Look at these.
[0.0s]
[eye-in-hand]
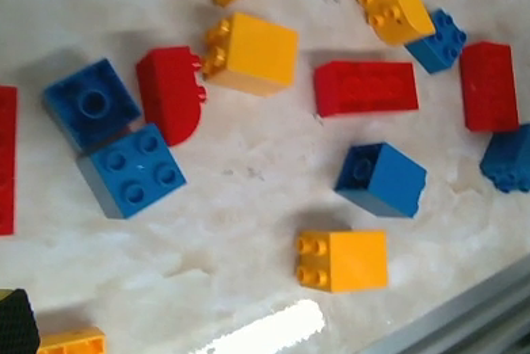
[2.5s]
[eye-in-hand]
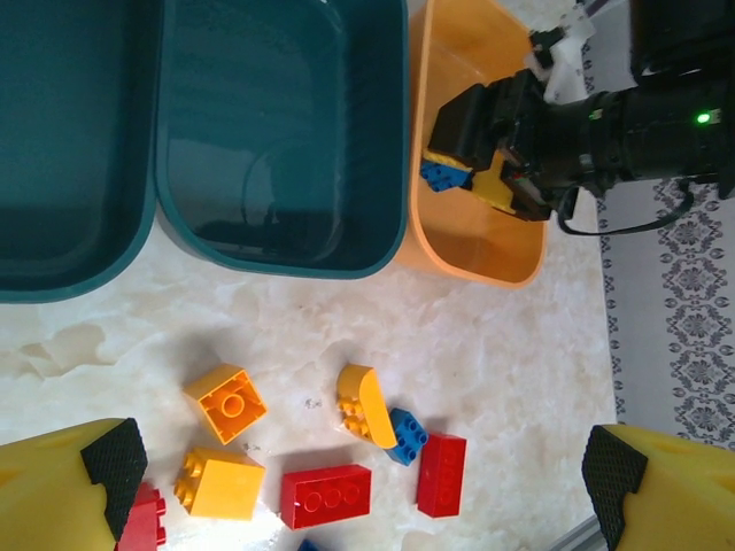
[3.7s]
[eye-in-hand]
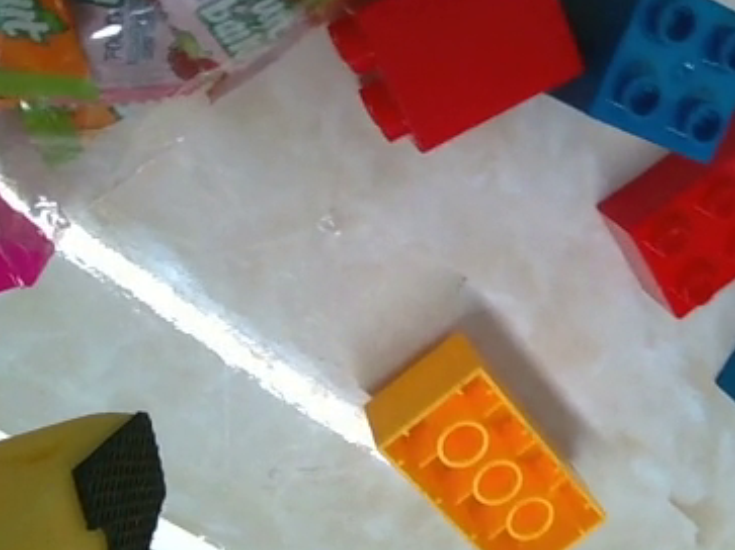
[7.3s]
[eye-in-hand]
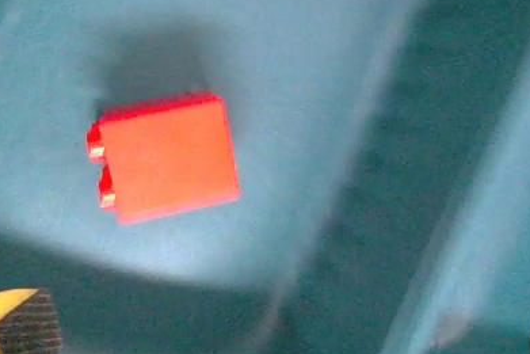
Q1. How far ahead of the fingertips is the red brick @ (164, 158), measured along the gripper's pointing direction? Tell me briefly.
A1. Something like 7.5 cm.

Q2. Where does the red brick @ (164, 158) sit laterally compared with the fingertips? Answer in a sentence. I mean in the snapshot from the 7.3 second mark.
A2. That's 4.1 cm left.

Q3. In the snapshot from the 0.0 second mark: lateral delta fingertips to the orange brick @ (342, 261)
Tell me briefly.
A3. Roughly 2.6 cm right.

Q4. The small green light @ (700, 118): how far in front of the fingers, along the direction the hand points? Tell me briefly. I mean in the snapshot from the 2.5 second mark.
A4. 17.8 cm from the fingertips.

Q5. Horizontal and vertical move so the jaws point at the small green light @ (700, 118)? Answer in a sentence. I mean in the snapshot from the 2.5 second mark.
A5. You'd go 17.6 cm right and 4.5 cm up.

